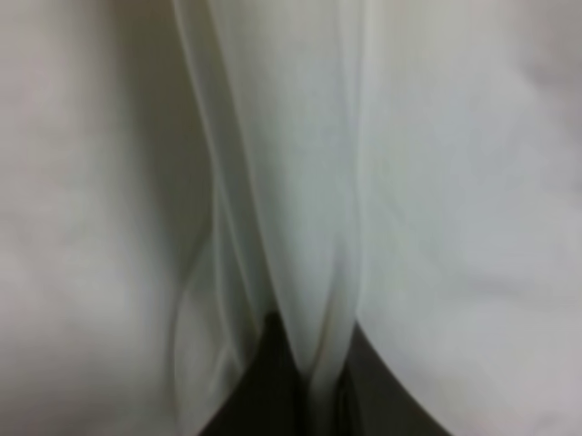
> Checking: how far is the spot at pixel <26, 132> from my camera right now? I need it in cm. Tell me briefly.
Roughly 12.7cm.
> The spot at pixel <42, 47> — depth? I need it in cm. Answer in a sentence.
It's 12.2cm away.
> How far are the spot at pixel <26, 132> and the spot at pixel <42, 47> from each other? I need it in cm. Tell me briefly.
Around 1.9cm.
